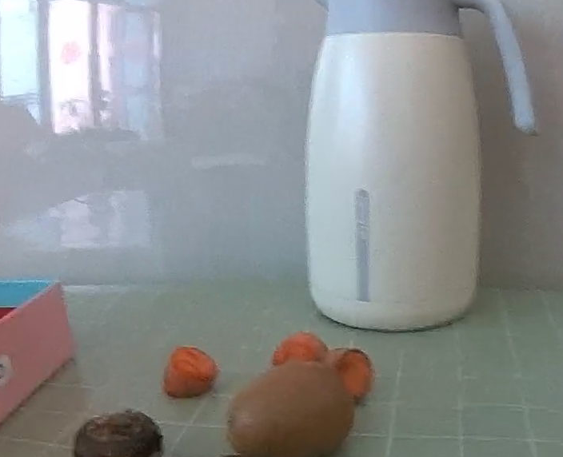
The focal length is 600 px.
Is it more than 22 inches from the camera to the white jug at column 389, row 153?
no
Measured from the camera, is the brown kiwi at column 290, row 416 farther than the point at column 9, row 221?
no
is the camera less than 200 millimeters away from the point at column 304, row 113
no
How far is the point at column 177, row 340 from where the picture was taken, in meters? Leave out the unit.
0.42
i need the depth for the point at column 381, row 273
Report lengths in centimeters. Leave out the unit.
40
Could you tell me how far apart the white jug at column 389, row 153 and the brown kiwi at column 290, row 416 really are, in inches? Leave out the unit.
8
